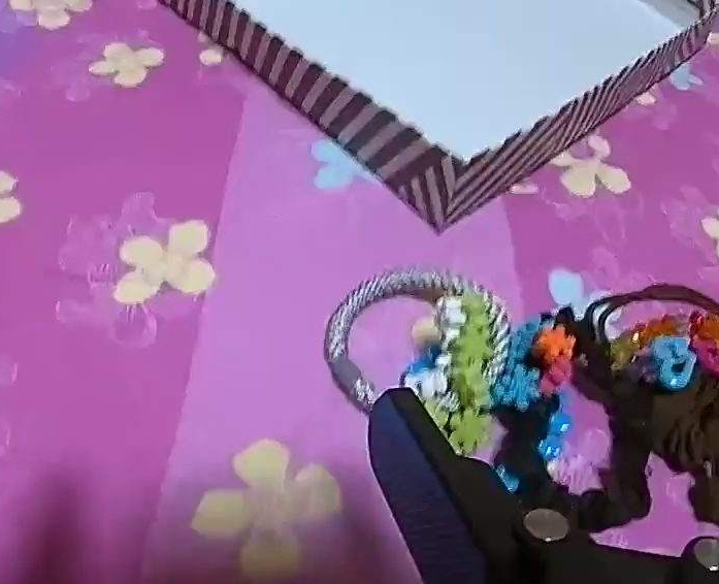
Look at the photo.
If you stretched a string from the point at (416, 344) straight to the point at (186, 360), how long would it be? 7.7 cm
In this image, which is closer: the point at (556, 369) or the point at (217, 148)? The point at (556, 369)
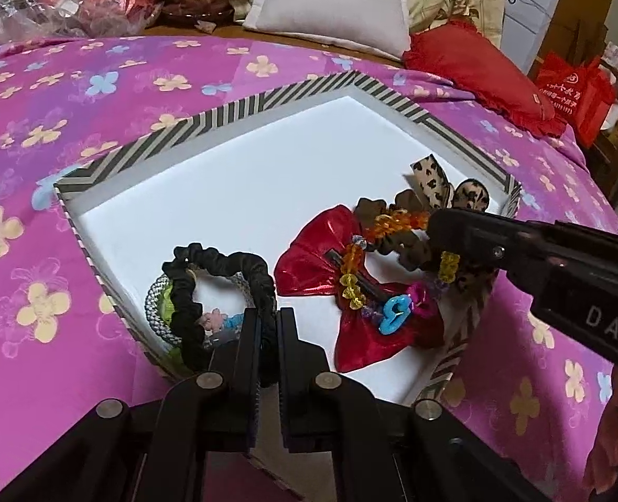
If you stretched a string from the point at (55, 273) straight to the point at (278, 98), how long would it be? 22.8 cm
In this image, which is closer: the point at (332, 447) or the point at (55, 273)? The point at (332, 447)
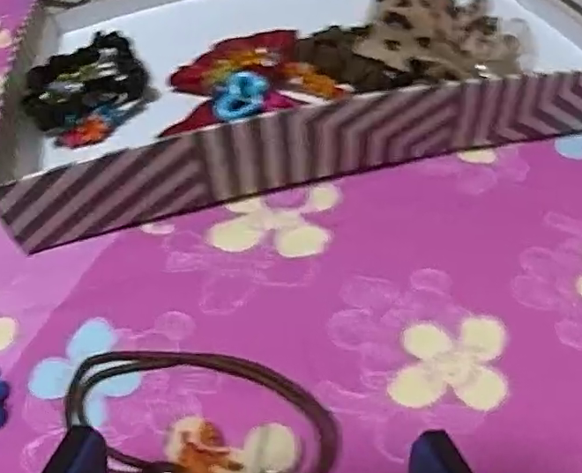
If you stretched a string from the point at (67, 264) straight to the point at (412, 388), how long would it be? 13.2 cm
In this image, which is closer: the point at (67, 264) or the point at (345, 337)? The point at (345, 337)
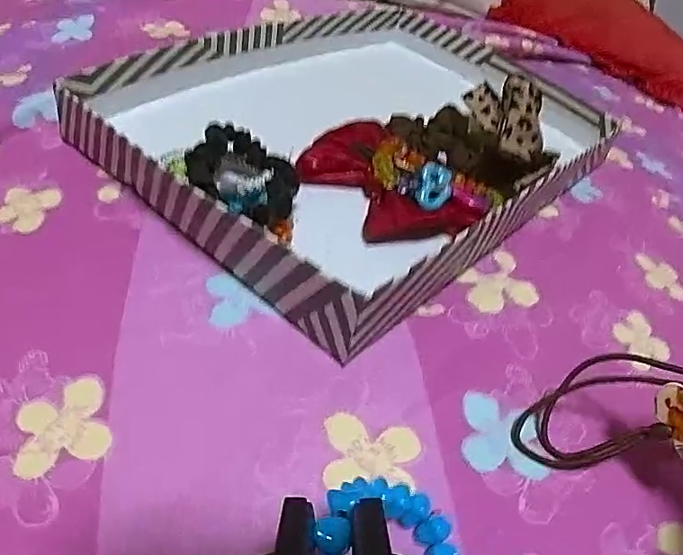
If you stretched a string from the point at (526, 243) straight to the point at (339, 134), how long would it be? 11.9 cm
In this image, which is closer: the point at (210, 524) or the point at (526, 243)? The point at (210, 524)
